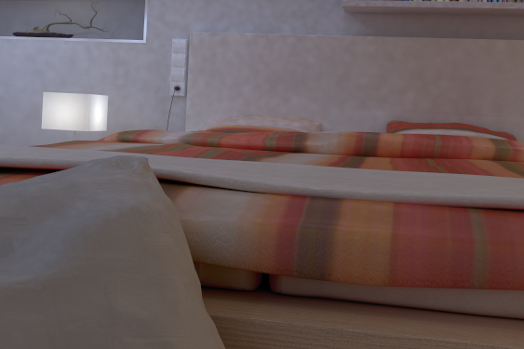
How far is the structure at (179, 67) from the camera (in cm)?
416.3
